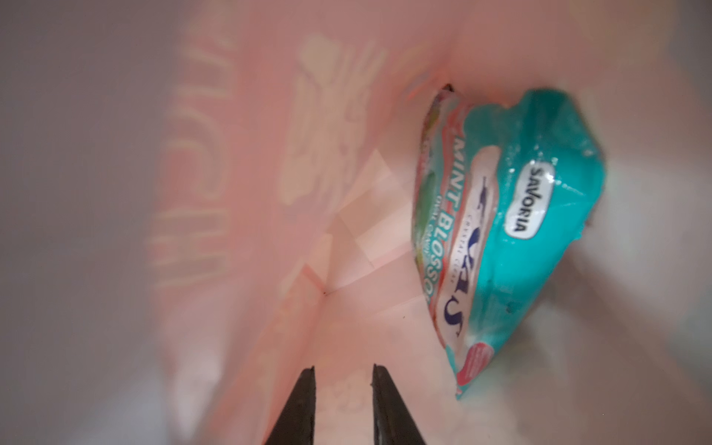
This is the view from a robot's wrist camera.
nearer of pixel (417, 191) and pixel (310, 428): pixel (310, 428)
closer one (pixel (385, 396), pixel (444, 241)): pixel (385, 396)
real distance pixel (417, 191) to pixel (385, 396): 5 inches
